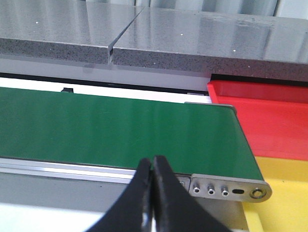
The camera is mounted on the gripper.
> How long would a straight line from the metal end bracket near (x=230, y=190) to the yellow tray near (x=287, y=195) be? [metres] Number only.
0.125
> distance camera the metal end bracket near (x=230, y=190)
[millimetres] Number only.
253
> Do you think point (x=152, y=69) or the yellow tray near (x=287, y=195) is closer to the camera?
yellow tray near (x=287, y=195)
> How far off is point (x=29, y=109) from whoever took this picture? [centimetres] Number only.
33.6
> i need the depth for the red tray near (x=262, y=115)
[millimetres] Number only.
499
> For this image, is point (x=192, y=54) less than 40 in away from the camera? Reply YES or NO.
YES
